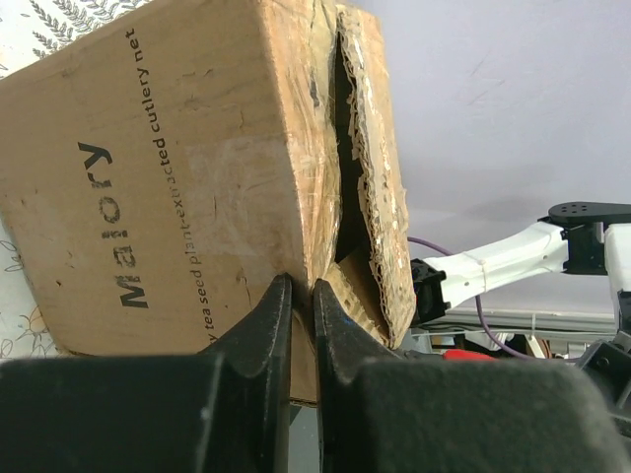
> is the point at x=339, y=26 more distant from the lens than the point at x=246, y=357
yes
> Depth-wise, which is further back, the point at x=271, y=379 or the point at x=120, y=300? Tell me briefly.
The point at x=120, y=300 lies farther out.
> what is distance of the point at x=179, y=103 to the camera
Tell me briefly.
Estimated at 13.2 cm.
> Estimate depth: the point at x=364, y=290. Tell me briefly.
I'd estimate 17.2 cm.
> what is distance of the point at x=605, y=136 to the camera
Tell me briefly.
Roughly 58.9 cm from the viewpoint.
